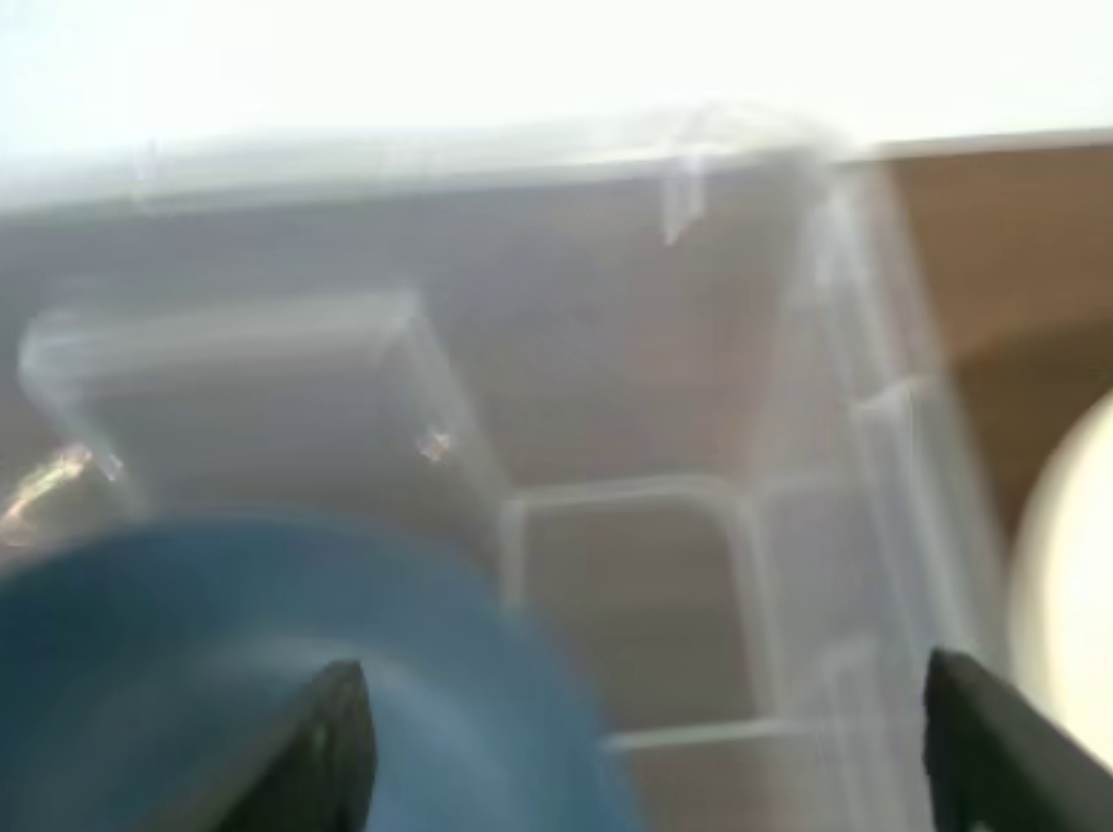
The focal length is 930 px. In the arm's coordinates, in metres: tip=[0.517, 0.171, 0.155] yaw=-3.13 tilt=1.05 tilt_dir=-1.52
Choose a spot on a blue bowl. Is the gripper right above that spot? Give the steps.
Blue bowl: at (64, 701)
Where the gripper would land: below the image
Error right in the image ≈ -0.138 m
Error up in the image ≈ 0.034 m
Image right, in the arm's axes = (cos(yaw), sin(yaw)) = (cos(-3.13), sin(-3.13)) = (-1.000, -0.012)
Image up, in the arm's axes = (-sin(yaw), cos(yaw)) = (0.012, -1.000)
Move = error right · image right + error up · image up = -0.138 · (-1.000, -0.012) + 0.034 · (0.012, -1.000) = (0.138, -0.032) m
Target = tip + move = (0.517, 0.171) + (0.138, -0.032) = (0.655, 0.139) m
Distance to move = √(0.138² + (-0.032)²) = 0.142 m
Lined up (within 0.02 m)? 0.142 ≥ 0.02, so no
